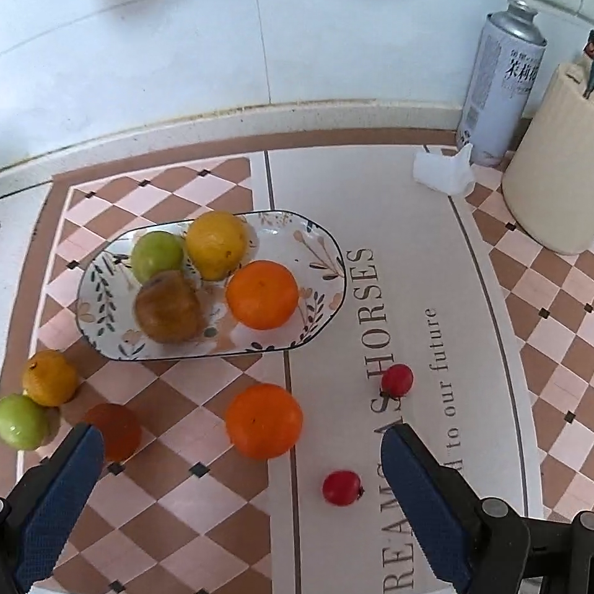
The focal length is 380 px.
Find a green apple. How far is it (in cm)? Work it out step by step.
Pixel: (157, 256)
Opposite edges: (129, 264), (183, 243)
Size in the image = √((183 − 129)² + (264 − 243)²) = 58 px
Actual size ≈ 5.7 cm
Distance from the camera = focal length × actual size / size in the image = 380 × 5.7 / 58 = 37.3 cm
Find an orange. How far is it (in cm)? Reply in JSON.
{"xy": [262, 294], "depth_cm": 32.2}
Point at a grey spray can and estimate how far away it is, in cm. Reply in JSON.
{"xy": [501, 82], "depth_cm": 30.2}
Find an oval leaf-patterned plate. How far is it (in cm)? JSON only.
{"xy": [306, 249], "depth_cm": 38.3}
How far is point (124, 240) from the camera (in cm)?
41.0
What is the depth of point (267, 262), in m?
0.338
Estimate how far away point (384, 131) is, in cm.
46.5
